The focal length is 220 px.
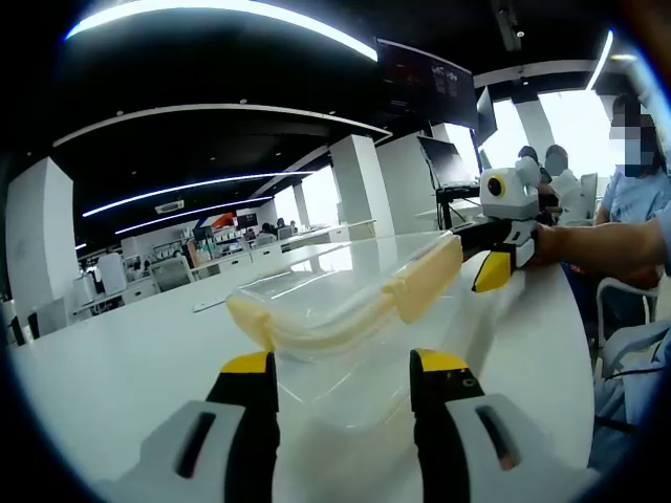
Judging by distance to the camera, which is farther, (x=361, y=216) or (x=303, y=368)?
(x=361, y=216)

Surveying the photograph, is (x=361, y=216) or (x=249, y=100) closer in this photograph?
(x=249, y=100)

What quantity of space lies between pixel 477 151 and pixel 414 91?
3.376 feet

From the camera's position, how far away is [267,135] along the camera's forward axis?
3597 millimetres

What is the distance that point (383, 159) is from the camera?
484.0 centimetres

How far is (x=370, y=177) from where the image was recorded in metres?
4.345

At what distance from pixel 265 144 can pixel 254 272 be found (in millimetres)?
4053

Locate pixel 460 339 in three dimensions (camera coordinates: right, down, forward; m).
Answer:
(0.102, 0.075, 0.158)

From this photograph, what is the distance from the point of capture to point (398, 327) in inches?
8.17

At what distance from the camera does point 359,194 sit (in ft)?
14.309

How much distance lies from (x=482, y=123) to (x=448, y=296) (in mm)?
1681

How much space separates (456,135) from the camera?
3.561 metres

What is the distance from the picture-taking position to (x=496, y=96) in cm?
274.7

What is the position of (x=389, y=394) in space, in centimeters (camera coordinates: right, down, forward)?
(3.2, 9.6, 12.3)

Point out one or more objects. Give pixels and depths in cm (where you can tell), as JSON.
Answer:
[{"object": "cream latches", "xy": [424, 279], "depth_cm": 12.2}, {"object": "white tabletop", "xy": [127, 345]}, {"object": "storage box", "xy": [346, 313], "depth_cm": 9.1}]

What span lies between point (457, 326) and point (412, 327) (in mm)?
45

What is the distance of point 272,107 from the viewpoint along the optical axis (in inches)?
101.51

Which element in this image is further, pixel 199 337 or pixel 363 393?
pixel 199 337
